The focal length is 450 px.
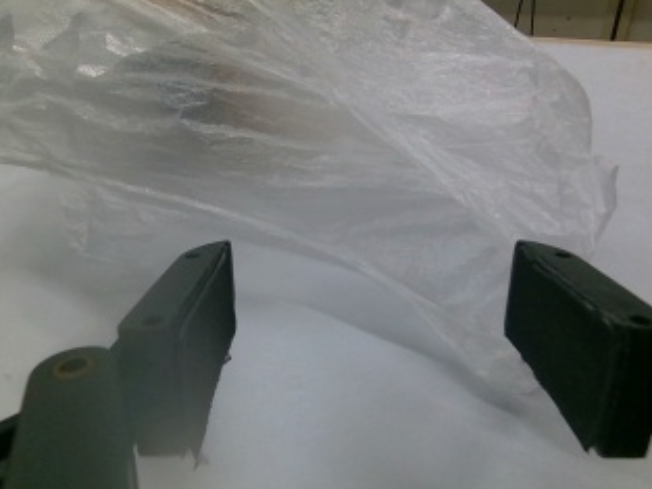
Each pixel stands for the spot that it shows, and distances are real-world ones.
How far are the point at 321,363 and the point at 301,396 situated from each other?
0.017 meters

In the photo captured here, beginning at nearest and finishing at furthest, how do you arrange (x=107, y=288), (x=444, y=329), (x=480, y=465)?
(x=480, y=465), (x=444, y=329), (x=107, y=288)

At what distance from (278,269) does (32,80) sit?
13.3cm

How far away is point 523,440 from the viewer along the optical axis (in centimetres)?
15.3

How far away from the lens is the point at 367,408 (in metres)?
0.171

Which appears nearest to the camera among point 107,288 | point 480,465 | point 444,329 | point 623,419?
point 623,419

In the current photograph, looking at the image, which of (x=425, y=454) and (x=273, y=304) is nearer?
(x=425, y=454)

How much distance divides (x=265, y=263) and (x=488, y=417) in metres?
0.132

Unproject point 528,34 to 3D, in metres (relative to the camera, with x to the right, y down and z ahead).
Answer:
(0.636, -0.662, 1.407)

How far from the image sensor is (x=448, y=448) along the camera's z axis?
0.155m

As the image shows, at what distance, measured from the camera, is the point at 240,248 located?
10.03 inches

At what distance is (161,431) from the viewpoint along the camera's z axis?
7.2 centimetres

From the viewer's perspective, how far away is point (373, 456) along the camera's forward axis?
6.22 inches

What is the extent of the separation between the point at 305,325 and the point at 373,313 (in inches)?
1.24

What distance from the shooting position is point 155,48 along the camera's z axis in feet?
0.548

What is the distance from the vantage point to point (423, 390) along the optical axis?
0.173 meters

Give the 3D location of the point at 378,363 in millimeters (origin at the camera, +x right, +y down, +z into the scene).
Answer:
(21, 48, 185)

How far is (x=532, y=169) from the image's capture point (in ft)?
0.434

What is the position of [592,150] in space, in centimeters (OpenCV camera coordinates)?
(16.2, -5.7, 27.1)

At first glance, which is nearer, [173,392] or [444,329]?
[173,392]

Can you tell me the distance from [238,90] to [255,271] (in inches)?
3.99

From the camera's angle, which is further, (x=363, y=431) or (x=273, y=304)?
(x=273, y=304)

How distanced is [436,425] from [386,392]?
2.2 cm
